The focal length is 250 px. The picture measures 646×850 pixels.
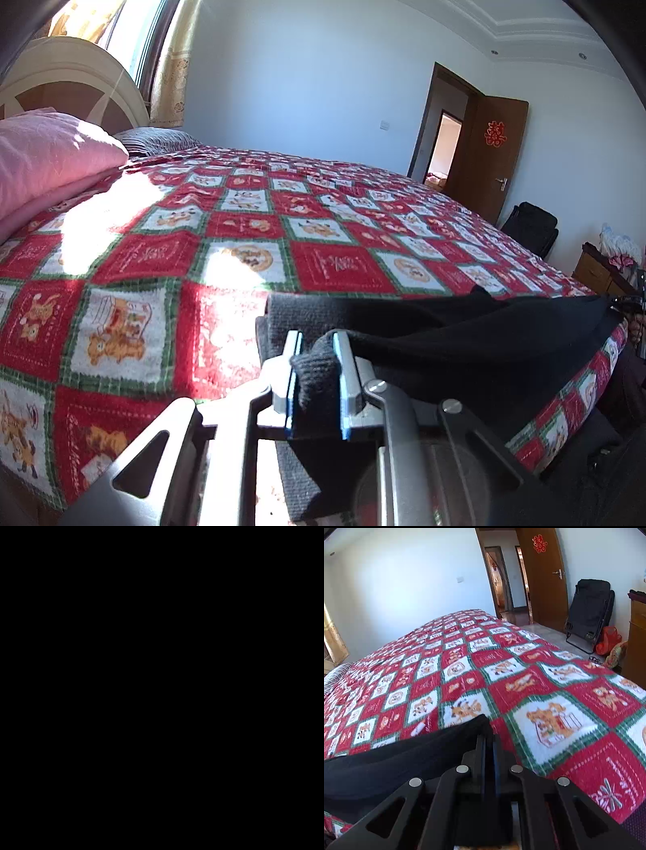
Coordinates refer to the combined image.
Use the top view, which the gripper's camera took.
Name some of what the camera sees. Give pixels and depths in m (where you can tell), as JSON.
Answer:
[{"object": "pink pillow", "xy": [45, 158]}, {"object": "striped grey pillow", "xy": [157, 140], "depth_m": 0.816}]

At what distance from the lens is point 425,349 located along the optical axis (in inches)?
4.95

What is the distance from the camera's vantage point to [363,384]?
76 millimetres

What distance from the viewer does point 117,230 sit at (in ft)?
0.725

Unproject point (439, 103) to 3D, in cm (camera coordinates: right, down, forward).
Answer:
(233.8, -324.2, 336.7)

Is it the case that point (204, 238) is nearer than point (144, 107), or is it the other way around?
point (204, 238)

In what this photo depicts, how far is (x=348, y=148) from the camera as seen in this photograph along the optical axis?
7.382 feet

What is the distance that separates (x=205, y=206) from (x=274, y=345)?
0.283m

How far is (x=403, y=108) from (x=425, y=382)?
282.5 cm

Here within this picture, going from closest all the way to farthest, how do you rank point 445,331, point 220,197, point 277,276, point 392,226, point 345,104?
point 445,331, point 277,276, point 220,197, point 392,226, point 345,104

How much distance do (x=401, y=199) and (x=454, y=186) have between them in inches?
108.24

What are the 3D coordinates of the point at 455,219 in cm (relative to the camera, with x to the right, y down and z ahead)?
(44.5, -17.9, 68.5)

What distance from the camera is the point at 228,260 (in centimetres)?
22.0

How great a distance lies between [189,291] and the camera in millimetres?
171

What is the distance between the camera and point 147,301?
0.152 m

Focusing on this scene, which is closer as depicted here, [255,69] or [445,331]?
[445,331]

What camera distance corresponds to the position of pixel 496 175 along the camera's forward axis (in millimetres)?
2060

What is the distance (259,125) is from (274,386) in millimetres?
2394
